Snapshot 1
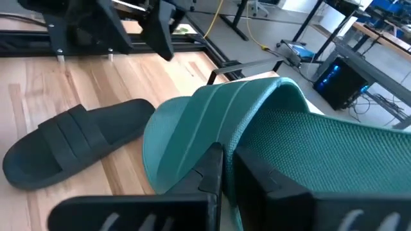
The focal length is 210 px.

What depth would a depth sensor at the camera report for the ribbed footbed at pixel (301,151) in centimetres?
about 13.8 centimeters
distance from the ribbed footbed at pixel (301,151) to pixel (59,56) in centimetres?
about 55.4 centimeters
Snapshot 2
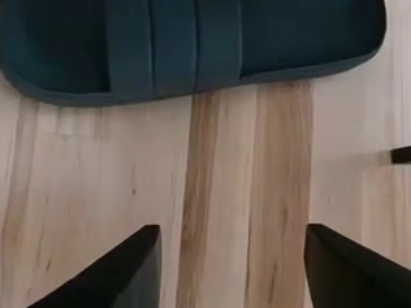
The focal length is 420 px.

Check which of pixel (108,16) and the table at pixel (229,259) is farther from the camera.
the table at pixel (229,259)
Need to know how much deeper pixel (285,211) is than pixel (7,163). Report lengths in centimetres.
about 5.2 centimeters
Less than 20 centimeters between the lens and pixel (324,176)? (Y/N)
N
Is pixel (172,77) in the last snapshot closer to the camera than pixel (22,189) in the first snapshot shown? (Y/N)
Y
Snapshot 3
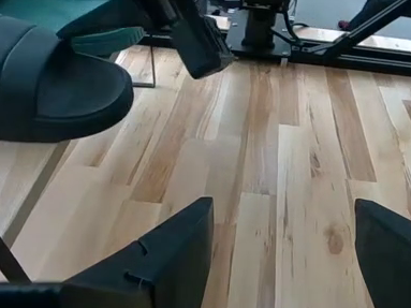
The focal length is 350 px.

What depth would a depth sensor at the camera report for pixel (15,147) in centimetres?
about 49.3 centimeters
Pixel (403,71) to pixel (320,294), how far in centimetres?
about 53.1 centimeters
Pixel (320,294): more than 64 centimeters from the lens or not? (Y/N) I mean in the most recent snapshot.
N
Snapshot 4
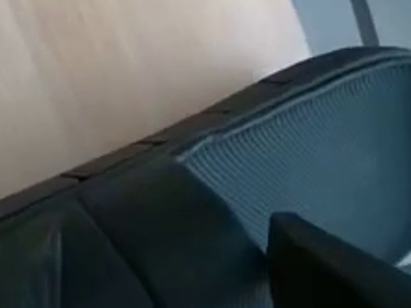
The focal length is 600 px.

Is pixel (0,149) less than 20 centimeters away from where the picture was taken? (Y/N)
N
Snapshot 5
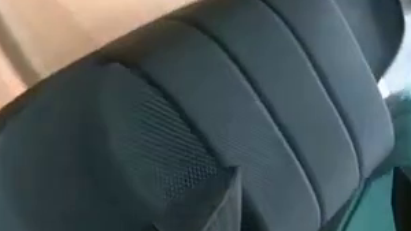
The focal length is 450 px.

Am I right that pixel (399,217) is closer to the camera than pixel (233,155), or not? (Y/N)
Y
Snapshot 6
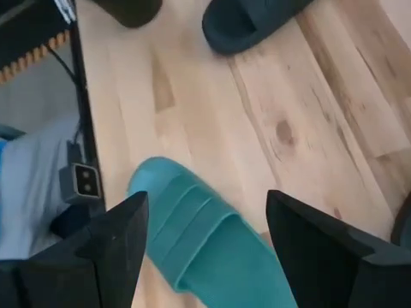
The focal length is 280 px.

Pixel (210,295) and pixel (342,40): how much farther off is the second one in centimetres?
about 5.5 centimeters
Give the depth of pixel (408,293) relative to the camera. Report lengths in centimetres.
about 5.0 centimeters
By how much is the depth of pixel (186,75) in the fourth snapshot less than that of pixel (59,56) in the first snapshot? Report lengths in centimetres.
9.5 centimeters
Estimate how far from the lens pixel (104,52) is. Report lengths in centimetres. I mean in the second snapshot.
about 21.6 centimeters
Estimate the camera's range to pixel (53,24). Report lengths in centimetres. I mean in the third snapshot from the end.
about 32.6 centimeters
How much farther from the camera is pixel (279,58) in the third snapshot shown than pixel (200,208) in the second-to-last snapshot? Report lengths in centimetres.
58.9 centimeters
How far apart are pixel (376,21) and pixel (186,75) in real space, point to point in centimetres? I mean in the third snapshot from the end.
about 164.9 centimeters
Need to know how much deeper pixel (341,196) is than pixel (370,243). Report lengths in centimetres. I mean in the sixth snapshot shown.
about 23.5 centimeters
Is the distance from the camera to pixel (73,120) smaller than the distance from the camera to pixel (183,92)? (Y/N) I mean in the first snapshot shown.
Y
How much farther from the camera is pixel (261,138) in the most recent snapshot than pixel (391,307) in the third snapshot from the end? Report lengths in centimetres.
26.5 centimeters
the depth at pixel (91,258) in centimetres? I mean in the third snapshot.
about 36.9 centimeters
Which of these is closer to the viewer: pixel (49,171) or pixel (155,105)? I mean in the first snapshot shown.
pixel (49,171)
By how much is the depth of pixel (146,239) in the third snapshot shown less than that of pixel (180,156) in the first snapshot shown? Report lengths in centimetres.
4.8 centimeters
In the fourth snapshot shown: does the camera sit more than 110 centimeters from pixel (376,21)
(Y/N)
Y
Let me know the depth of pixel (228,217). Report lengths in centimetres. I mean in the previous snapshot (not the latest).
about 8.6 centimeters
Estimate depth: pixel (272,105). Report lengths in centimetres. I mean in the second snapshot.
about 28.9 centimeters
